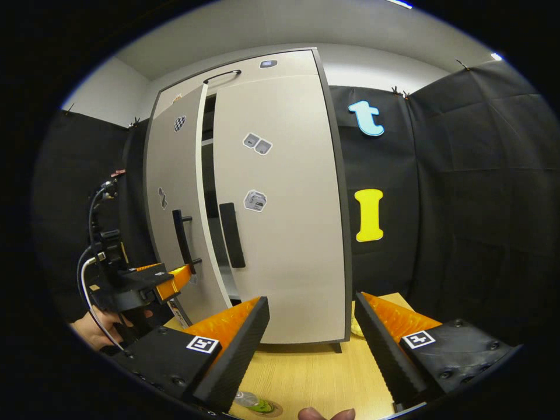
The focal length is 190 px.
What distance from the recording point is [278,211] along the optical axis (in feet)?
1.225

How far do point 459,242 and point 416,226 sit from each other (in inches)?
13.21

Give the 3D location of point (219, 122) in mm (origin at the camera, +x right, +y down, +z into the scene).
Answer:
(-143, -223, 367)

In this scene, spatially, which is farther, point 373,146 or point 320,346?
point 373,146

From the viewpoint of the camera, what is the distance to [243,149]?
1.208 feet

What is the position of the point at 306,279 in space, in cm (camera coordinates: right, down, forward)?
(5.5, 17.3, 38.4)

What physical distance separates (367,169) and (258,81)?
810mm

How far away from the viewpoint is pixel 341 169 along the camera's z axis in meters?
0.355

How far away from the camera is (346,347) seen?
49.0 centimetres

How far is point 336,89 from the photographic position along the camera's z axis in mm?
947

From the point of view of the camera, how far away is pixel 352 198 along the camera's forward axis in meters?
0.965

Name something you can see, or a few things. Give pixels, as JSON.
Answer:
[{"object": "table", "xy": [317, 373]}, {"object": "booth wall", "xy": [473, 205]}]

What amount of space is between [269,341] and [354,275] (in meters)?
0.748

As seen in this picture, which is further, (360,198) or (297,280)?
(360,198)

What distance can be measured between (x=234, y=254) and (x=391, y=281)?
1.087 meters

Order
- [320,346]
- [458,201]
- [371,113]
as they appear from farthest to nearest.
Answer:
[371,113] > [458,201] > [320,346]

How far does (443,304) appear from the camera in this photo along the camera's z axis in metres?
0.638

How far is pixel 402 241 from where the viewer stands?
948 millimetres
